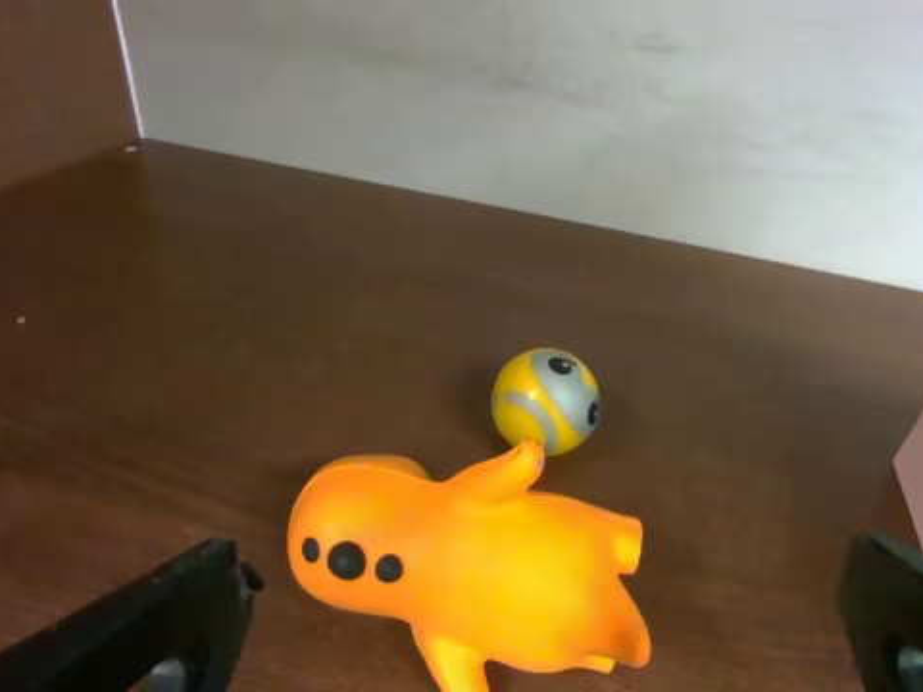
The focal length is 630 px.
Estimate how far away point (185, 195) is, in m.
0.56
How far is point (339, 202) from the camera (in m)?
0.58
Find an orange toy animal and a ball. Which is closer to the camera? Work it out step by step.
Orange toy animal: at (477, 558), depth ≈ 21.4 cm
Ball: at (545, 391), depth ≈ 30.7 cm
Depths: 21.4 < 30.7
Closer: orange toy animal
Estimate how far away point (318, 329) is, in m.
0.41
